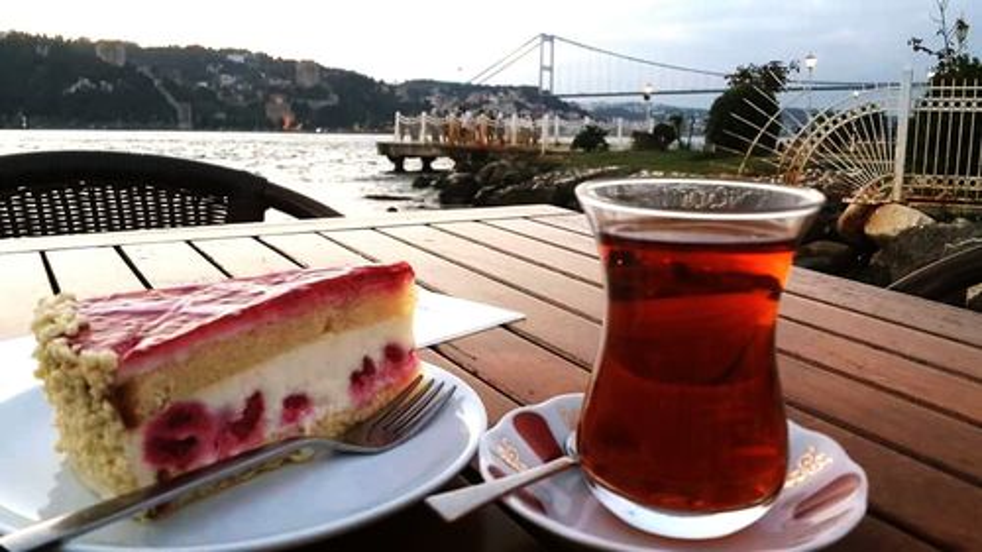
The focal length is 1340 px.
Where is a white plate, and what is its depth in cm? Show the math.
Position in the image: (592, 523)
Edges: (482, 468), (863, 511)
Size in pixels = √((863 − 482)² + (511 − 468)²) = 383 px
Actual size ≈ 10.3 cm
Depth = focal length × actual size / size in pixels = 1340 × 10.3 / 383 = 36.0 cm
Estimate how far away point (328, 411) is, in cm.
42.9
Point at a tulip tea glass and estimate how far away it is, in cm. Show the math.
Position in the image: (690, 352)
Edges: (678, 537), (702, 183)
Size in pixels = √((702 − 678)² + (537 − 183)²) = 355 px
Actual size ≈ 9.3 cm
Depth = focal length × actual size / size in pixels = 1340 × 9.3 / 355 = 35.1 cm
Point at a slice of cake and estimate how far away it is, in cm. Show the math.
Position in the image: (218, 366)
Edges: (50, 401), (411, 327)
Size in pixels = √((411 − 50)² + (401 − 327)²) = 369 px
Actual size ≈ 10.9 cm
Depth = focal length × actual size / size in pixels = 1340 × 10.9 / 369 = 39.6 cm
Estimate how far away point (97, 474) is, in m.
0.366
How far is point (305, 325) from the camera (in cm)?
42.8
